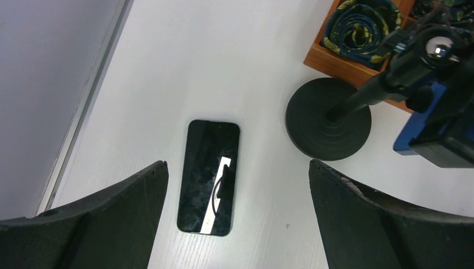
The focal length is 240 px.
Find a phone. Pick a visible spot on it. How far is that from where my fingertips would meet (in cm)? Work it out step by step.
Where the fingertips would meet: at (237, 165), depth: about 14.9 cm
Phone: at (208, 183), depth: about 31.4 cm
Ahead = object depth - fingertip depth = 31.4 - 14.9 = 16.5 cm
Right of the fingertips: about -4.1 cm
Down from the fingertips: about 4.4 cm
Straight-line distance = sqrt(ahead^2 + right^2 + down^2) = sqrt(16.5^2 + (-4.1)^2 + 4.4^2) = 17.6 cm
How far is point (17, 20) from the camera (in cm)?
26.9
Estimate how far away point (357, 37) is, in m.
0.304
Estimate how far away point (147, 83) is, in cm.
34.4
